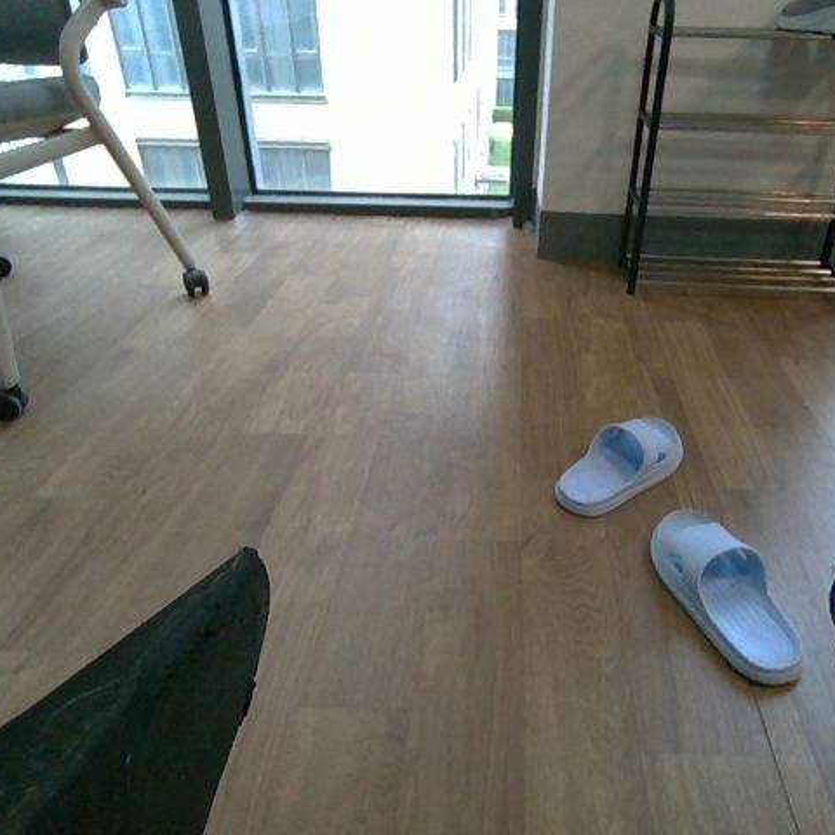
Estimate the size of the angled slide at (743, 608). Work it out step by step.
True size ≈ 21.4 cm
Edges: (668, 515), (797, 676)
Size in the image = √((797 − 668)² + (676 − 515)²) = 206 px
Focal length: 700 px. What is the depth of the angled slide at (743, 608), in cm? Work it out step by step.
Depth = focal length × true size / size in the image = 700 × 21.4 / 206 = 72.7 cm
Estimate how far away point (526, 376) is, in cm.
118.0
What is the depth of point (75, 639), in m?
0.70
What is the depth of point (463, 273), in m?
1.61
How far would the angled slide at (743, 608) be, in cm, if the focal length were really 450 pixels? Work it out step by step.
Depth = focal length × true size / size in the image = 450 × 21.4 / 206 = 46.7 cm
